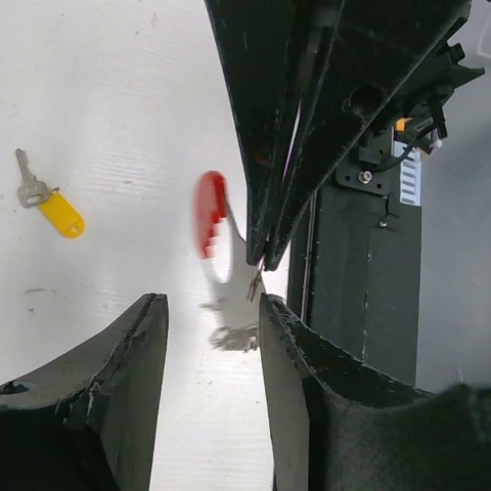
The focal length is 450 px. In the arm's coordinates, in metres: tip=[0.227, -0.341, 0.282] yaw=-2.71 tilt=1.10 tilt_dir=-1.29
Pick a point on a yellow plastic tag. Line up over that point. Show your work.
Yellow plastic tag: at (55, 209)
Where the gripper would land: (131, 326)
Gap right in the image ≈ -0.072 m
Gap up in the image ≈ 0.100 m
Image right, in the arm's axes = (cos(yaw), sin(yaw)) = (cos(-2.71), sin(-2.71)) = (-0.908, -0.418)
Image up, in the arm's axes = (-sin(yaw), cos(yaw)) = (0.418, -0.908)
Move = gap right · image right + gap up · image up = -0.072 · (-0.908, -0.418) + 0.100 · (0.418, -0.908) = (0.107, -0.061) m
Goal = tip + move = (0.227, -0.341) + (0.107, -0.061) = (0.334, -0.402) m
Distance to move = √(0.107² + (-0.061)²) = 0.123 m
Lined up to begin with (within 0.02 m)? 0.123 ≥ 0.02, so no
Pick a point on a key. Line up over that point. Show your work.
Key: at (34, 193)
Where the gripper would land: (131, 326)
Gap right in the image ≈ -0.090 m
Gap up in the image ≈ 0.113 m
Image right, in the arm's axes = (cos(yaw), sin(yaw)) = (cos(-2.71), sin(-2.71)) = (-0.908, -0.418)
Image up, in the arm's axes = (-sin(yaw), cos(yaw)) = (0.418, -0.908)
Move = gap right · image right + gap up · image up = -0.090 · (-0.908, -0.418) + 0.113 · (0.418, -0.908) = (0.129, -0.065) m
Goal = tip + move = (0.227, -0.341) + (0.129, -0.065) = (0.356, -0.406) m
Distance to move = √(0.129² + (-0.065)²) = 0.144 m
Lined up to begin with (within 0.02 m)? 0.144 ≥ 0.02, so no
